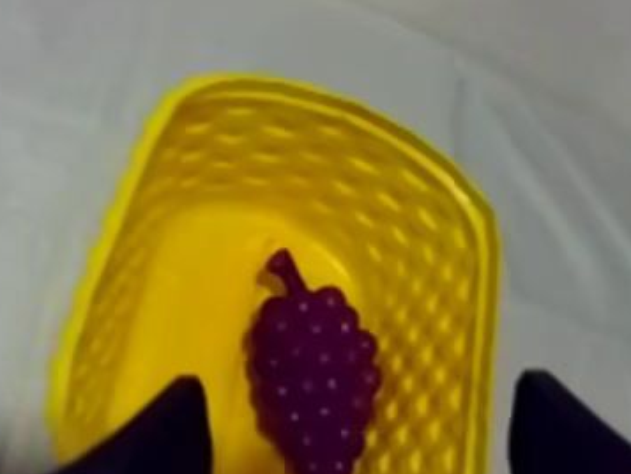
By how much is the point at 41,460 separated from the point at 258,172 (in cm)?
19.2

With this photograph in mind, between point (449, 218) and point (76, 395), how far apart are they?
213mm

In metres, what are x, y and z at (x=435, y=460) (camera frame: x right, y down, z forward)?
(0.055, 0.104, 0.305)

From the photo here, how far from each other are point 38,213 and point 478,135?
1.068ft

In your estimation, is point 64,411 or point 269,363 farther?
point 269,363

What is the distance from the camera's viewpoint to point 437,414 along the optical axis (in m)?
0.321

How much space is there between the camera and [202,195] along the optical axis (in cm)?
38.9

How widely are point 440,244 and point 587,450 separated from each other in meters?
0.285

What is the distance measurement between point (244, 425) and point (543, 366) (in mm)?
214

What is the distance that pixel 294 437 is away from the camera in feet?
1.081

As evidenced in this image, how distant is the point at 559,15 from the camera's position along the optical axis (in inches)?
20.12

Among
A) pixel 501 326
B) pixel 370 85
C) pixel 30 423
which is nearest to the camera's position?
pixel 30 423

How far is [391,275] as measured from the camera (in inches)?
15.59

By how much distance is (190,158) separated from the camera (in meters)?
0.351

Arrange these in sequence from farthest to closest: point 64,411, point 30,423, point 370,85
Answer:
point 370,85 > point 30,423 > point 64,411

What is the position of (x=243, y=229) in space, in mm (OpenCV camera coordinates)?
(-42, -5, 403)

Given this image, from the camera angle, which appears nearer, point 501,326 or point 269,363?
point 269,363

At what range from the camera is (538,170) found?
1.725 feet

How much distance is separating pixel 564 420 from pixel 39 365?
0.962ft

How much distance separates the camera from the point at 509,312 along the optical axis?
45.4 cm

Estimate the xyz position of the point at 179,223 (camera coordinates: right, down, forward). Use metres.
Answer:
(-0.077, -0.008, 0.386)

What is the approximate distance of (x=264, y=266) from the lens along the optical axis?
1.306 feet

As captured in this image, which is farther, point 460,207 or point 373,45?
point 373,45
